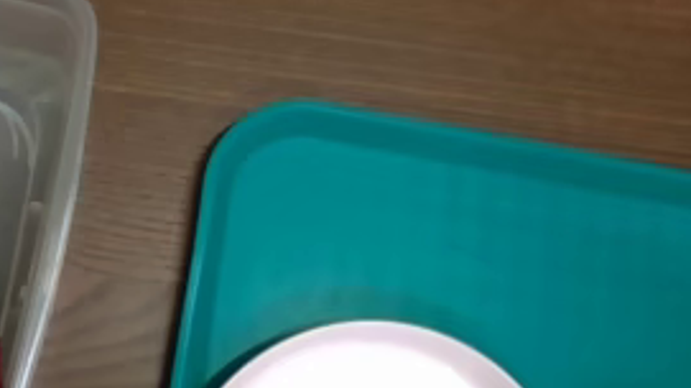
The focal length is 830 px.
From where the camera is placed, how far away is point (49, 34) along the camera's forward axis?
1.015 ft

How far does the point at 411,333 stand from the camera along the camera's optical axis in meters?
0.387

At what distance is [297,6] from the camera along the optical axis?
16.64 inches

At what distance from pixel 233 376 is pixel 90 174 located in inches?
4.45

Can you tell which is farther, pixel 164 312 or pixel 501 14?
pixel 501 14

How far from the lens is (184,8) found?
40.4 cm

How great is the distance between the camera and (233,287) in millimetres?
380

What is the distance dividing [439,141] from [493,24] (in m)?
0.078

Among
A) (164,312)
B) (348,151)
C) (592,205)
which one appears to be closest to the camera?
(164,312)

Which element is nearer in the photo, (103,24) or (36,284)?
(36,284)

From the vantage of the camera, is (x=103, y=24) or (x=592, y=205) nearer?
(x=103, y=24)

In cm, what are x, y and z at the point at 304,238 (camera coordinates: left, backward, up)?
(2.1, -39.6, -2.1)

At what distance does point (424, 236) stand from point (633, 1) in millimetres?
181

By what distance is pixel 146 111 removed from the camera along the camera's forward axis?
38.7cm

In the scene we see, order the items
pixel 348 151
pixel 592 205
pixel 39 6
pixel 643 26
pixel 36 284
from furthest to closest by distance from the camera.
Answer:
pixel 643 26
pixel 592 205
pixel 348 151
pixel 36 284
pixel 39 6

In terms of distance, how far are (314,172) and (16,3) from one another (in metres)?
0.167

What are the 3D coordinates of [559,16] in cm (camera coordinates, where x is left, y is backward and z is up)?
(-10.8, -46.9, 9.2)

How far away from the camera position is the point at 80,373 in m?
0.352

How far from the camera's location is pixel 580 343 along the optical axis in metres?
0.429

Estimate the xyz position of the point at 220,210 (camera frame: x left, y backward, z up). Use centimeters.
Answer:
(5.8, -38.0, -0.8)

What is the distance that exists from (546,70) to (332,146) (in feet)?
0.413

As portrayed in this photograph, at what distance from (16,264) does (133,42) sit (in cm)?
12.2

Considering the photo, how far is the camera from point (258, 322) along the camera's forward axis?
381 mm
